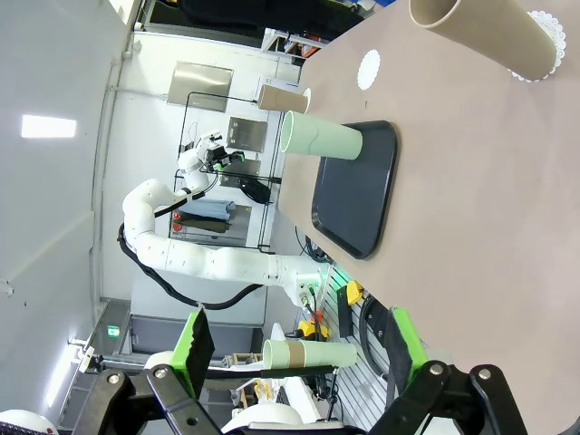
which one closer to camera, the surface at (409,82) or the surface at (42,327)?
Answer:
The surface at (409,82)
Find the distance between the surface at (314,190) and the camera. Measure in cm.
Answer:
86.4 cm
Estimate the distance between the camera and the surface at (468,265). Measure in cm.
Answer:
36.5 cm
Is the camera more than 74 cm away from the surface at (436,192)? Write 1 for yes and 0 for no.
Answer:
0
